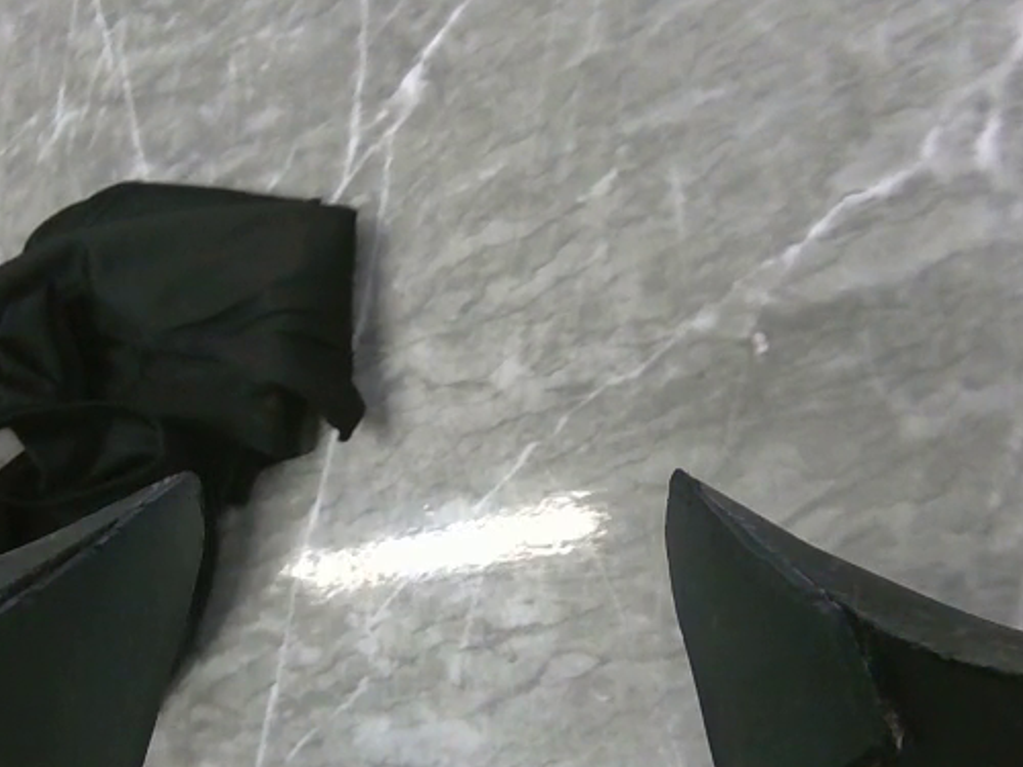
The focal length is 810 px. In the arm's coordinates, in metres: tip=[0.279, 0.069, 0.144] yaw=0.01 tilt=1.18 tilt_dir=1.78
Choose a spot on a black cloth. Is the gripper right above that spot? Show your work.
Black cloth: pixel (162, 334)
Where the gripper would land: (619, 546)
Offset right in the image ≈ -0.170 m
Offset up in the image ≈ 0.085 m
Image right, in the arm's axes = (cos(yaw), sin(yaw)) = (cos(0.01), sin(0.01)) = (1.000, 0.010)
Image up, in the arm's axes = (-sin(yaw), cos(yaw)) = (-0.010, 1.000)
Move = offset right · image right + offset up · image up = -0.170 · (1.000, 0.010) + 0.085 · (-0.010, 1.000) = (-0.171, 0.083) m
Target = tip + move = (0.279, 0.069) + (-0.171, 0.083) = (0.108, 0.152) m
Length of the move = √((-0.171)² + 0.083²) = 0.190 m
Lined up (within 0.02 m)? 0.190 ≥ 0.02, so no
